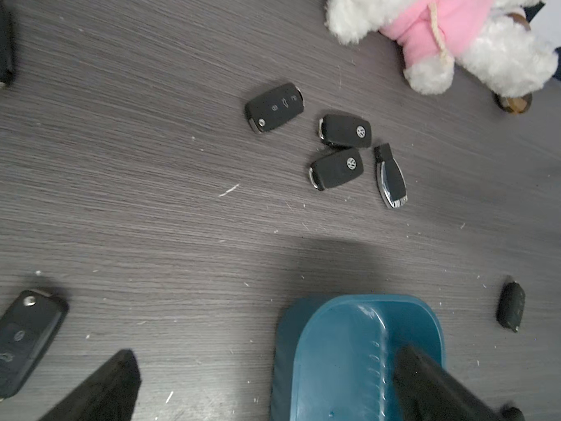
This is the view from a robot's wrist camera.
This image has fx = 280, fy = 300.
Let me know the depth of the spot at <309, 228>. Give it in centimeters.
Approximately 30.2 centimeters.
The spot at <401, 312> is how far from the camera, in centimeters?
Approximately 28.9 centimeters.
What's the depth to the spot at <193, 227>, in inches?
Somewhere near 9.7 inches.
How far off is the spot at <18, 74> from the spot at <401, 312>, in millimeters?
They're about 390 millimeters apart.
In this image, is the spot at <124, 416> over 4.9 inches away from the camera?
no
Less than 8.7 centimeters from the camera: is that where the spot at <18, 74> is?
no
